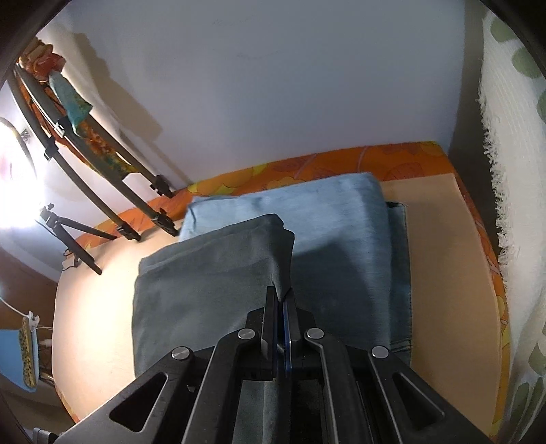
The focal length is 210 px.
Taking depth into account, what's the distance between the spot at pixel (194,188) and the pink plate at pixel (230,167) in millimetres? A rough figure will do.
Can't see any pink plate.

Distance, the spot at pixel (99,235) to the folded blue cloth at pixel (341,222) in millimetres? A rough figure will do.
489

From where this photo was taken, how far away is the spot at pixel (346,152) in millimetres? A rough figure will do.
296

